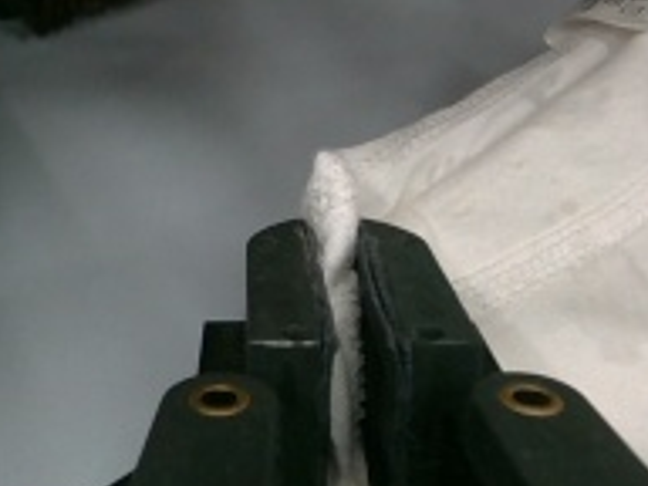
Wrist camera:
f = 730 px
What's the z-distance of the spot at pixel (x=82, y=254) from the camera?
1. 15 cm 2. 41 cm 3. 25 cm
1
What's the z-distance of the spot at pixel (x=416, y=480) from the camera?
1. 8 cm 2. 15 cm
1
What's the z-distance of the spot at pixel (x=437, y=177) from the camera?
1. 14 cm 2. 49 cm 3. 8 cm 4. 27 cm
1
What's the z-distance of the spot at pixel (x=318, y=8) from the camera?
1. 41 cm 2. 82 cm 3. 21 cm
3
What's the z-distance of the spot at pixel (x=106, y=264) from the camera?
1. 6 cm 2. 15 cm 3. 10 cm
2
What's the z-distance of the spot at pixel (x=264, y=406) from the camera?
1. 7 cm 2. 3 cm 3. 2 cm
1
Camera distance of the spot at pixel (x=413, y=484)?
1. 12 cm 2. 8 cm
2
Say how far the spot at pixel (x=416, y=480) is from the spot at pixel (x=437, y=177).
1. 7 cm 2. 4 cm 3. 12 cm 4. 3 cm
1
